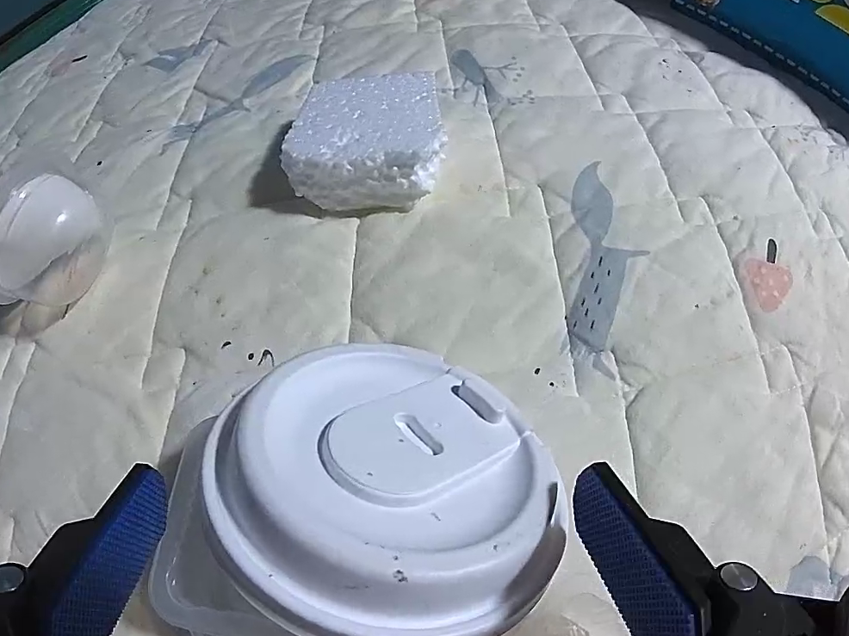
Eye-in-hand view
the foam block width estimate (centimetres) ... 6.6
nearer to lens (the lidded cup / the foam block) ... lidded cup
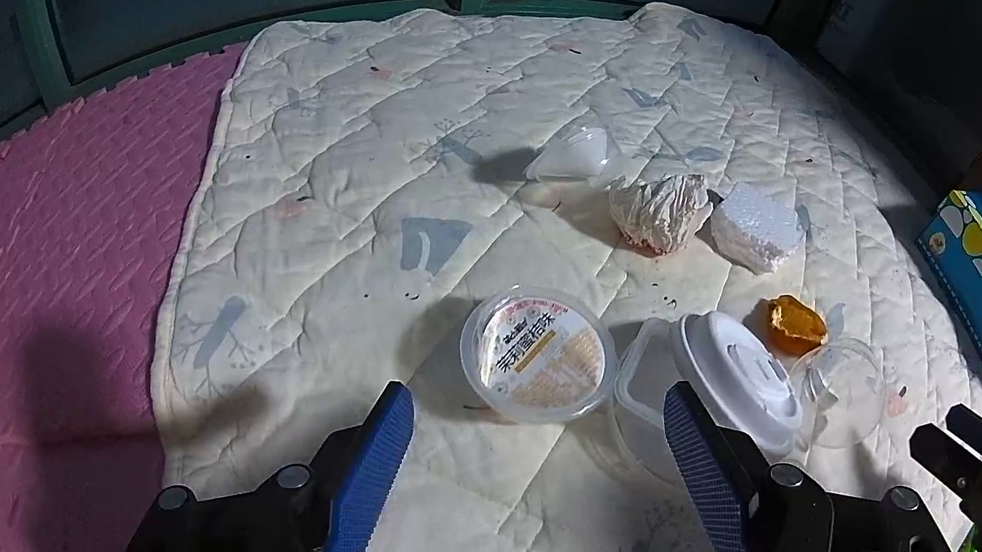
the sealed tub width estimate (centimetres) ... 7.1
